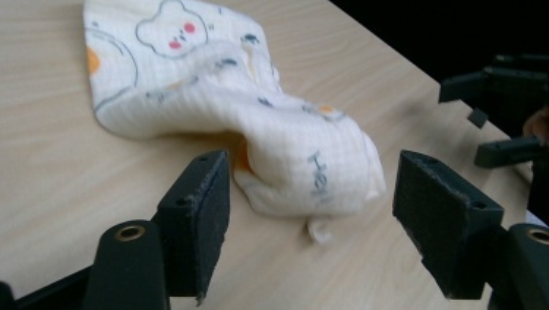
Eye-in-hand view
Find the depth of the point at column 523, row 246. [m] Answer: 0.059 metres
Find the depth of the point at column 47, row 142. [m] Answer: 0.173 metres
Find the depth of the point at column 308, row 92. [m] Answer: 0.295 metres
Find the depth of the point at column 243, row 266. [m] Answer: 0.167 metres
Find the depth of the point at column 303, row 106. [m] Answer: 0.200 metres
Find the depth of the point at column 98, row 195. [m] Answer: 0.165 metres
